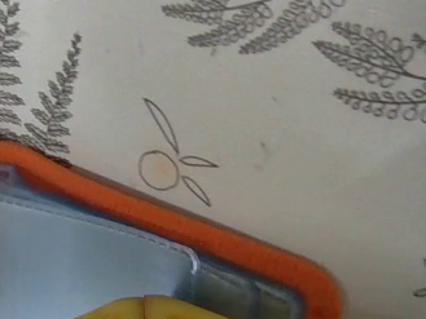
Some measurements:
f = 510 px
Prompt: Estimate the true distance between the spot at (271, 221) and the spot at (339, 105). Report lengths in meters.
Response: 0.023 m.

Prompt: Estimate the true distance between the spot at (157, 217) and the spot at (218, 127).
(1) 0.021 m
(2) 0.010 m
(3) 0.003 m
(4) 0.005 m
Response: (1) 0.021 m

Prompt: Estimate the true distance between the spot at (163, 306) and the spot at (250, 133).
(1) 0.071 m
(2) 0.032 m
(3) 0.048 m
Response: (2) 0.032 m

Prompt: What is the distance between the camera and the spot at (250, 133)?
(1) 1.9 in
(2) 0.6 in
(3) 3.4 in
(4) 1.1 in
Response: (3) 3.4 in

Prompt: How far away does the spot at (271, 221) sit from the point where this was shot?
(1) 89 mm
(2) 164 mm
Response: (1) 89 mm

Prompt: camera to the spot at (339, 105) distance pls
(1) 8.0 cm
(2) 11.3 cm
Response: (1) 8.0 cm

